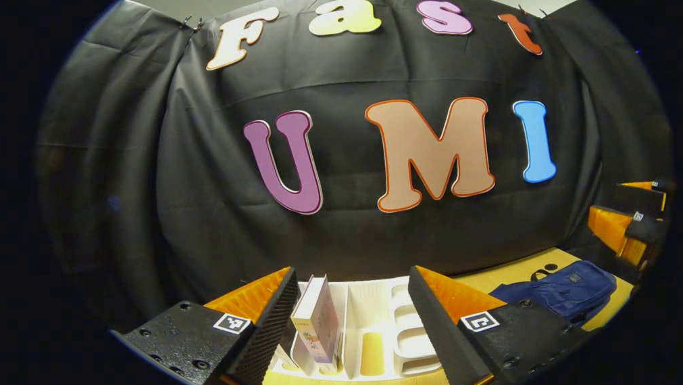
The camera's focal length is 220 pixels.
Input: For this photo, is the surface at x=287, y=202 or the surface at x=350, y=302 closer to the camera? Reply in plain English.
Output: Between the surface at x=287, y=202 and the surface at x=350, y=302, the one that comes first in depth is the surface at x=350, y=302.
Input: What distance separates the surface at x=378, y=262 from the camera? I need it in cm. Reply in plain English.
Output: From the look of it, the surface at x=378, y=262 is 60.1 cm from the camera.
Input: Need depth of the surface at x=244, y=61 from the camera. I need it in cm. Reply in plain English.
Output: The distance from the camera to the surface at x=244, y=61 is 53.9 cm.
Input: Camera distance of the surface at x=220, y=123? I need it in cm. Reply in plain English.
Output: The range from the camera to the surface at x=220, y=123 is 57.4 cm.
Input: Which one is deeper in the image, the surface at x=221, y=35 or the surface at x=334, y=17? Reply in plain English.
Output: For the surface at x=334, y=17 versus the surface at x=221, y=35, the deeper object is the surface at x=221, y=35.
